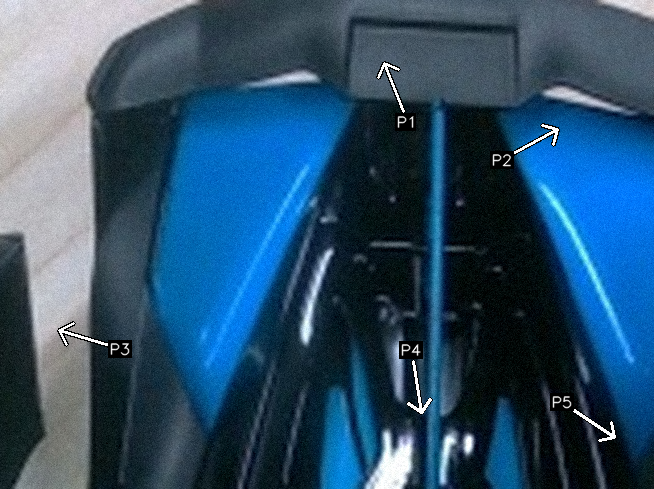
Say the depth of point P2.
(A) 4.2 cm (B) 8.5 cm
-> B
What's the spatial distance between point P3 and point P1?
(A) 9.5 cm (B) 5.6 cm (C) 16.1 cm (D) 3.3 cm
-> B
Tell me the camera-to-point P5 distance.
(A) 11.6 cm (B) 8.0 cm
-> B
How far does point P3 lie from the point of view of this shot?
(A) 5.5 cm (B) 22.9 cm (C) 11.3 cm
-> C
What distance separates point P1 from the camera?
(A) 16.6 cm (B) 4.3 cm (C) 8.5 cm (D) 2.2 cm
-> C
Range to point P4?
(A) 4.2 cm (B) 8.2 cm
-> B
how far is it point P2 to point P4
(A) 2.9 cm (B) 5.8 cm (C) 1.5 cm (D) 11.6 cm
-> A
